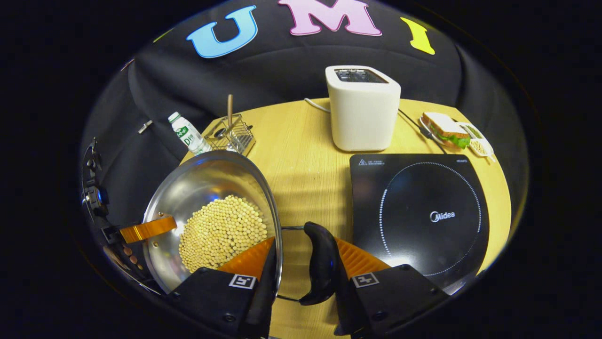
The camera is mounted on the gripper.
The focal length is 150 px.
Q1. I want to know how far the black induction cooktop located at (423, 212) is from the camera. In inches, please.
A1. about 6.2 in

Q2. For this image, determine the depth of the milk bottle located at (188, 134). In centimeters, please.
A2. about 32.3 cm

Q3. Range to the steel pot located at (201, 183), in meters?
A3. about 0.221 m

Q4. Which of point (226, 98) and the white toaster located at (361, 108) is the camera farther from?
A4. point (226, 98)

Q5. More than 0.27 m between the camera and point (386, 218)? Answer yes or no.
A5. no

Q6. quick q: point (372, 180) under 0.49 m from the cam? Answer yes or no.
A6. yes

